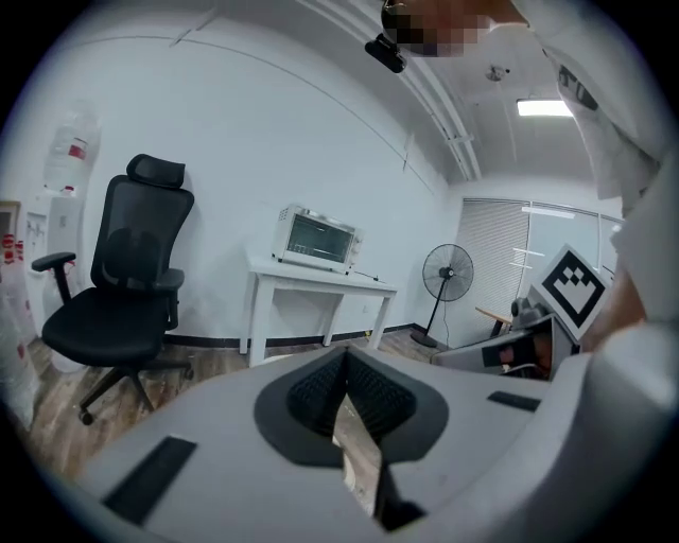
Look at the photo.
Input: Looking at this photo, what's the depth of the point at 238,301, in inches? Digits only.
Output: 38.1
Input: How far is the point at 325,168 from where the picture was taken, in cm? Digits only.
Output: 111.1
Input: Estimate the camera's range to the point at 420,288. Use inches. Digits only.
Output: 95.7
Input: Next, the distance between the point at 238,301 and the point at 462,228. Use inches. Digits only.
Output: 120.6
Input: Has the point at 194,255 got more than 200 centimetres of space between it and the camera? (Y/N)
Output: N
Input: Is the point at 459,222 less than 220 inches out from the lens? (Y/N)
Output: Y
